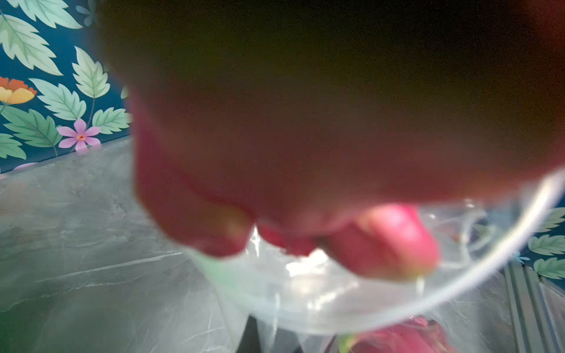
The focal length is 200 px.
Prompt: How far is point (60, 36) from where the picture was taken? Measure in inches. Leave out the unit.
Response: 10.9

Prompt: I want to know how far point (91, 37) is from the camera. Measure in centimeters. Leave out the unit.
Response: 30.0

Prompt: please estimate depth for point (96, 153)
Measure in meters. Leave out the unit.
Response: 0.341

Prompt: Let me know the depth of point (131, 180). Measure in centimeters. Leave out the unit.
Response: 32.2

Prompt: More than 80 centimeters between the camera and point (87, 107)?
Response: No

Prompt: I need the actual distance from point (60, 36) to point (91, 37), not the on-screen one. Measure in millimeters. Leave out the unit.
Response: 36

